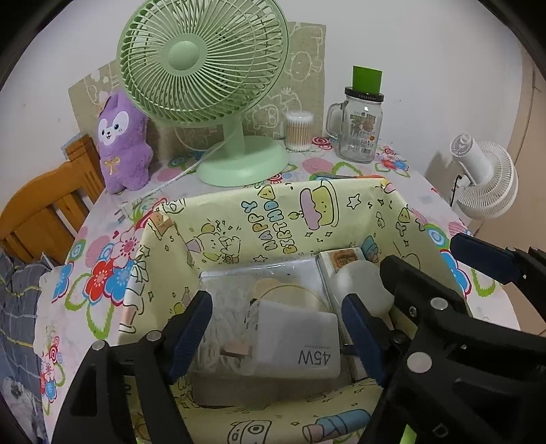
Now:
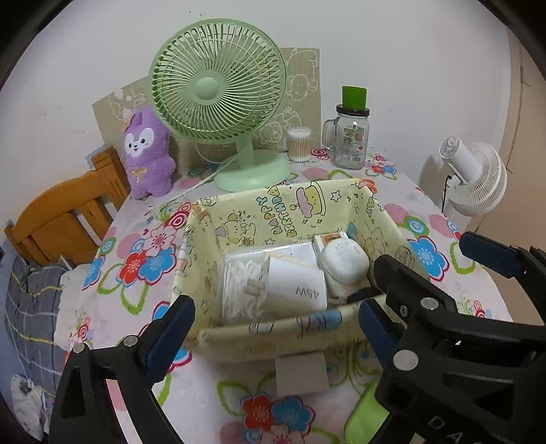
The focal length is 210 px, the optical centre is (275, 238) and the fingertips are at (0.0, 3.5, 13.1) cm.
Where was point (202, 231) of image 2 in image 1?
[164, 250]
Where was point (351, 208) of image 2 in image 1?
[371, 218]
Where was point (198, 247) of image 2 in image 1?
[157, 274]
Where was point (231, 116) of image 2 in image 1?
[214, 90]
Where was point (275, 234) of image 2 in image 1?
[267, 250]
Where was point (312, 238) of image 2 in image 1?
[317, 255]
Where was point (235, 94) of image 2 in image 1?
[221, 61]
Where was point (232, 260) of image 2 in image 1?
[211, 281]
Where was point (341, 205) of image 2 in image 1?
[359, 213]
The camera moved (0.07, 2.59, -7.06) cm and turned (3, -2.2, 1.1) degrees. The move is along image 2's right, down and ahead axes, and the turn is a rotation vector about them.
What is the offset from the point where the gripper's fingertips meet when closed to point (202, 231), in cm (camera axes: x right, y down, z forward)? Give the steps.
Match in image 1: (164, 250)
Lens distortion: significant, but it mostly cancels in the depth
Without the rotation = (164, 250) rotated by (-3, 2.2, -1.1) degrees = (174, 263)
Shift in y = 263 - 231 = 32 px
Pixels from centre = 263 - 238 = 25 px
Depth = (focal length * move down - pixels from centre * move ahead) / shift = (210 * 2.59 - 25 * (-7.06)) / 32 = (543.9 - (-176.5)) / 32 = 720.4 / 32 = 22.5 cm
Right of the camera ≈ -8.1 cm
Down from the camera ≈ -0.8 cm
Offset = (right, down, depth) - fingertips = (-8.1, -0.8, 22.5) - (0.0, 3.5, 13.1) = (-8.1, -4.3, 9.4) cm
If I closed now, would that point be between the fingertips? no
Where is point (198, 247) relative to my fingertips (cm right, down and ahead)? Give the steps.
Match in image 1: (157, 274)
Lens distortion: too large to triangulate
Depth ≈ 19.8 cm
Right of the camera ≈ -7.6 cm
Down from the camera ≈ 0.8 cm
Offset = (right, down, depth) - fingertips = (-7.6, 0.8, 19.8) - (0.0, 3.5, 13.1) = (-7.6, -2.7, 6.7) cm
If I closed now, would that point be between the fingertips? no
